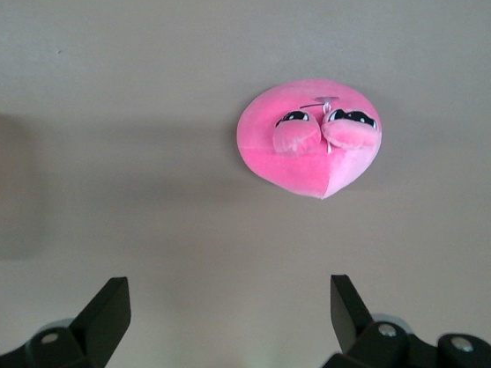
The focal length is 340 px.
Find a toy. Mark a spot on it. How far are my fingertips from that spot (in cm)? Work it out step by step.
Where the fingertips would meet: pixel (230, 282), depth: about 16.4 cm
Toy: pixel (310, 132), depth: about 33.1 cm
Ahead = object depth - fingertip depth = 33.1 - 16.4 = 16.7 cm
Right of the fingertips: about 6.6 cm
Down from the fingertips: about -8.5 cm
Straight-line distance = sqrt(ahead^2 + right^2 + down^2) = sqrt(16.7^2 + 6.6^2 + (-8.5)^2) = 19.9 cm
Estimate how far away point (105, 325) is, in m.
0.125
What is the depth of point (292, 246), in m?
0.564
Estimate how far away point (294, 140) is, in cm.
32.9
